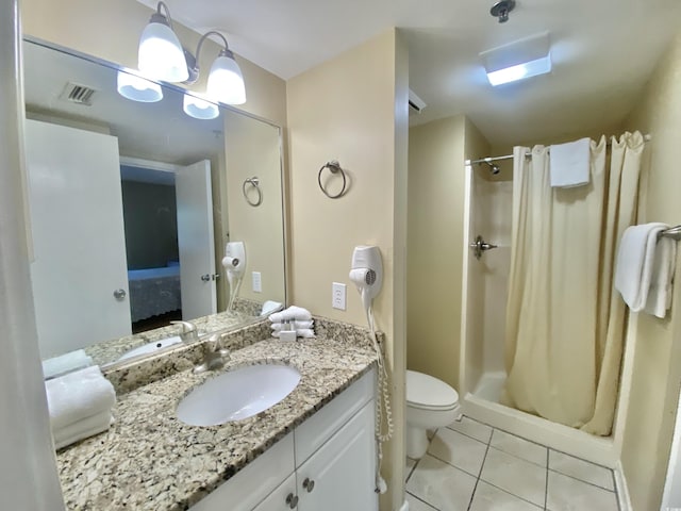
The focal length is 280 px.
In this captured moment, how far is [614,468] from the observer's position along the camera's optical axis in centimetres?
164

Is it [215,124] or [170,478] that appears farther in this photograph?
[215,124]

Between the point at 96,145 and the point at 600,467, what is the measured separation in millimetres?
2947

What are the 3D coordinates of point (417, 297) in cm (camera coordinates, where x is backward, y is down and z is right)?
(-233, 35, 64)

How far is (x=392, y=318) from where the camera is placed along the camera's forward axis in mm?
1246

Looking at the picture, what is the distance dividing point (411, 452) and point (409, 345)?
32.3 inches

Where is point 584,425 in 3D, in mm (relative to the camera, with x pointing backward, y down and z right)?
(-1841, 1106, 1592)

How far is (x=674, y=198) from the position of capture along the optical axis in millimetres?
1182

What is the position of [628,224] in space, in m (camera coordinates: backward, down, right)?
(-1.62, -0.18, 1.66)

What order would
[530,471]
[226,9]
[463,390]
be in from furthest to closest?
[463,390], [530,471], [226,9]

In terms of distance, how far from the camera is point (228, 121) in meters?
1.30

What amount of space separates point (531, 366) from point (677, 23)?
1.92m

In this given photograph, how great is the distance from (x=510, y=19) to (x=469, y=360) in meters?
2.14

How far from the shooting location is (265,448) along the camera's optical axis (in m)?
0.72

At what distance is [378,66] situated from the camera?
1180mm

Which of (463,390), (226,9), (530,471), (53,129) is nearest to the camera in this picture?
(53,129)

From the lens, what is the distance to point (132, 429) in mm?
770

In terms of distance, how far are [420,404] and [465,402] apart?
766mm

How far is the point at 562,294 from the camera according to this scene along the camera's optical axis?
188cm

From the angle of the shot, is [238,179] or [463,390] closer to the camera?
[238,179]

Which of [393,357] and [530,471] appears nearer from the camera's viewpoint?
[393,357]

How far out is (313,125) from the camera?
141 centimetres

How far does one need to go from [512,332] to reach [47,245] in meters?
2.56
